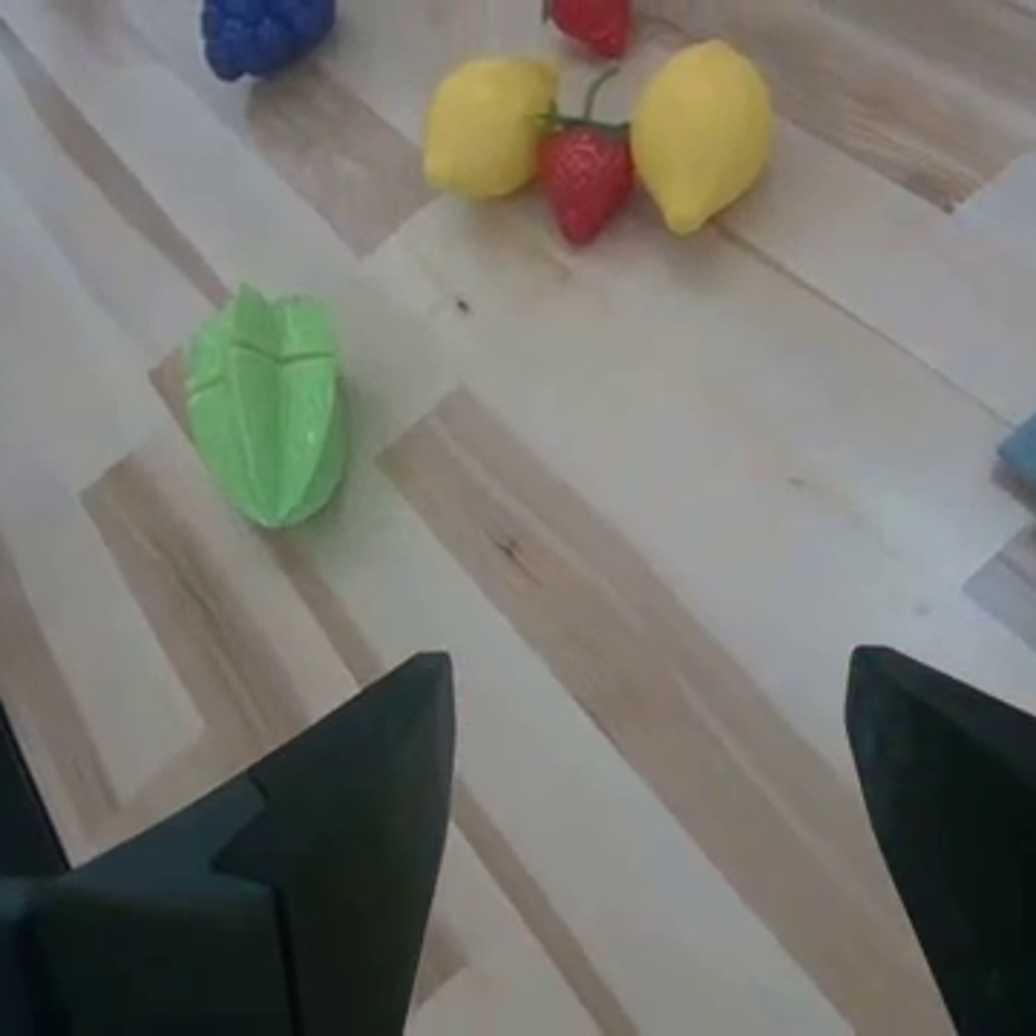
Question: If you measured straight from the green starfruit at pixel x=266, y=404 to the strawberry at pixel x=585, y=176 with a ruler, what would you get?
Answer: 12.1cm.

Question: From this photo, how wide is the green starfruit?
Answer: 5.0cm.

